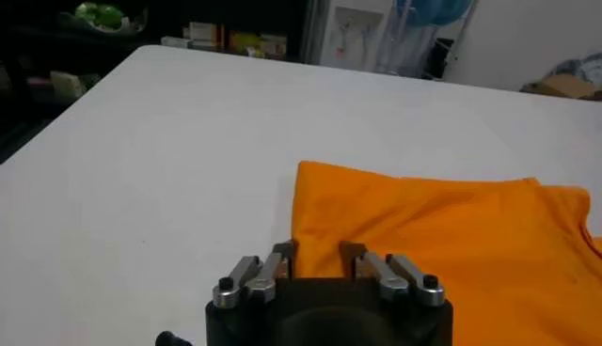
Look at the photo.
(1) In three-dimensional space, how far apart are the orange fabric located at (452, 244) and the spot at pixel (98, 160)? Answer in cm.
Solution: 32 cm
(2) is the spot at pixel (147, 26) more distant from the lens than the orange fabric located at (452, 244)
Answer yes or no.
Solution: Yes
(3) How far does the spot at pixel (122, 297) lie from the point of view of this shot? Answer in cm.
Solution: 18 cm
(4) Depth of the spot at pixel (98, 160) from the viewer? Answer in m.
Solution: 0.28 m
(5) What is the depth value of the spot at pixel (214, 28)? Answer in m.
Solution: 1.64 m
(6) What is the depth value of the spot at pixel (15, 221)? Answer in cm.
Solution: 21 cm
